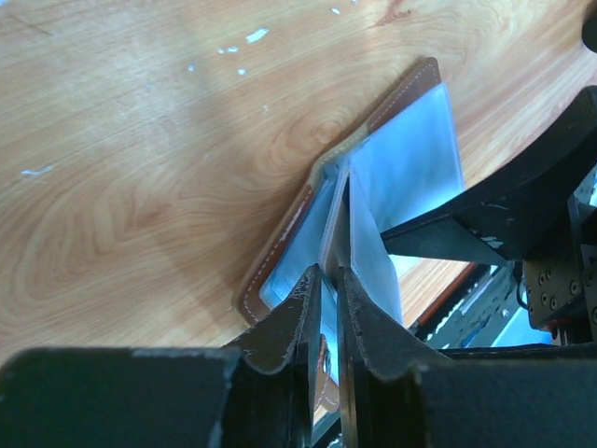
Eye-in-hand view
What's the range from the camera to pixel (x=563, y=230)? 16.7 cm.
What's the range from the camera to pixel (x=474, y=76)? 23.5 cm.
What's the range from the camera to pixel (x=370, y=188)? 19.7 cm.
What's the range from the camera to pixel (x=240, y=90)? 14.2 cm.
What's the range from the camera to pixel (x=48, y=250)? 12.0 cm.
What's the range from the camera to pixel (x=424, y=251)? 20.7 cm.
